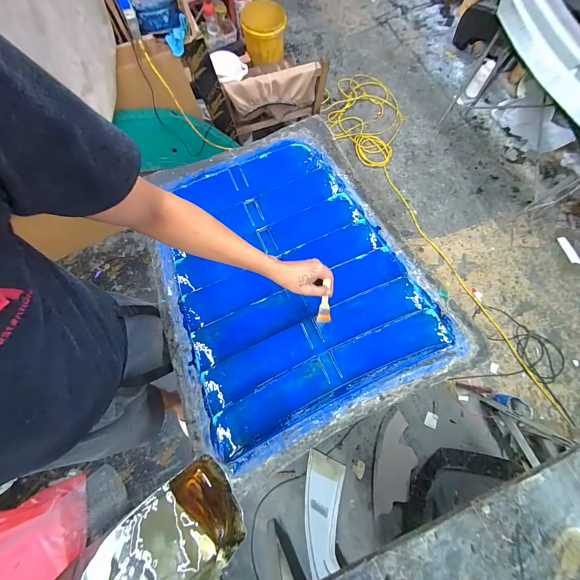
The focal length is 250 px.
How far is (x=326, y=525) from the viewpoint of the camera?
3.424 feet

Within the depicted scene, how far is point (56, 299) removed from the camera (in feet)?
0.948

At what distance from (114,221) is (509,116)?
94.19 inches

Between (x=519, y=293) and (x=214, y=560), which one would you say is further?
(x=519, y=293)

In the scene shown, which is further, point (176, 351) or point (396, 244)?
point (396, 244)

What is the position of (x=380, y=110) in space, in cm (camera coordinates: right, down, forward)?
(62.7, -124.1, 174.4)

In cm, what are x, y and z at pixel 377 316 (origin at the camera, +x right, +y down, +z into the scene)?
(21.5, 6.5, 62.0)

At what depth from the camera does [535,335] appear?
1.404 metres

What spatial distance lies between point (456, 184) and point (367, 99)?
84.7 centimetres

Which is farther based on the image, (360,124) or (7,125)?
(360,124)

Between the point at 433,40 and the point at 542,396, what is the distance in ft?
8.431

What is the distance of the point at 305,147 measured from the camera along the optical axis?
70.5cm

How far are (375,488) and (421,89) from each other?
8.593ft

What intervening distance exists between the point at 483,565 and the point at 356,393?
33.3 cm

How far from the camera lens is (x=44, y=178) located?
0.198 meters

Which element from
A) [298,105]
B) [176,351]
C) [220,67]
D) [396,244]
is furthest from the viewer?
[298,105]

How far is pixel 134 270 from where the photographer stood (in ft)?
4.761

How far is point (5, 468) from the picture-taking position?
252 millimetres

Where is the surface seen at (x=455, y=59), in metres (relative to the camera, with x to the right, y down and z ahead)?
(1.214, -1.690, 1.846)

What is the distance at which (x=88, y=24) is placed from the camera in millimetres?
773

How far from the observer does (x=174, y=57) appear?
3.081 ft

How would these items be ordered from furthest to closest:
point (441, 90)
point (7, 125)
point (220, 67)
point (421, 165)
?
point (441, 90) → point (421, 165) → point (220, 67) → point (7, 125)

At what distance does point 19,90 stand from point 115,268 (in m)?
1.536
